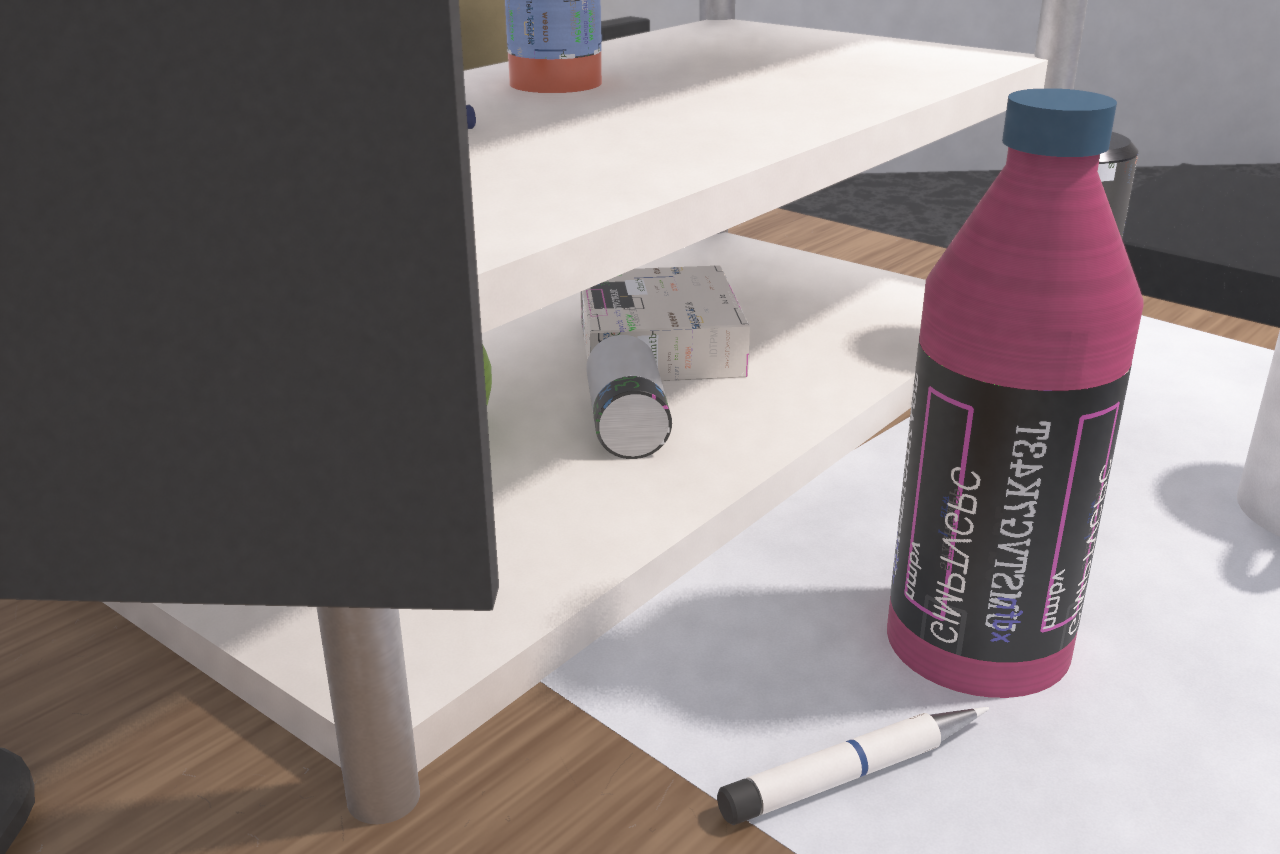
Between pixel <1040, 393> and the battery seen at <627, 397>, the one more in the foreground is pixel <1040, 393>.
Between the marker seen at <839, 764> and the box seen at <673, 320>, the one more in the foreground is the marker.
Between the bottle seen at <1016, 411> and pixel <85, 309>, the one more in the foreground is pixel <85, 309>.
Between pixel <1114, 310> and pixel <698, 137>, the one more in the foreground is pixel <1114, 310>.
